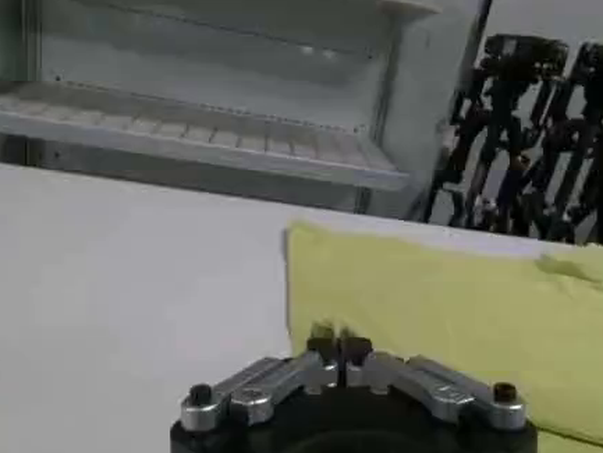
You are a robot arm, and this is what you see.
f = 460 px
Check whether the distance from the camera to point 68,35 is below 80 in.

Yes.

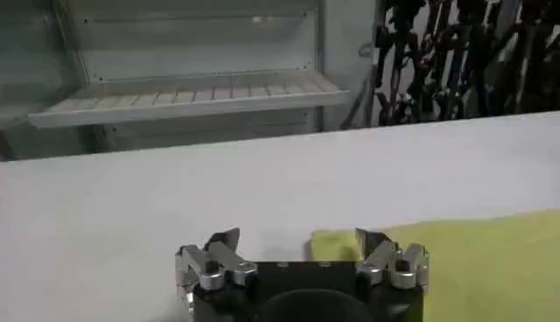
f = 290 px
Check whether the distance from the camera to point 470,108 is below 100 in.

Yes.

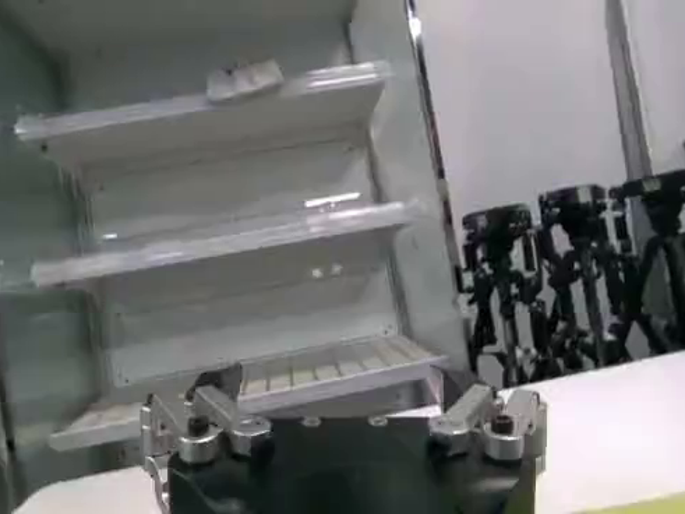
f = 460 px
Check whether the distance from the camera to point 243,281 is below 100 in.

Yes.

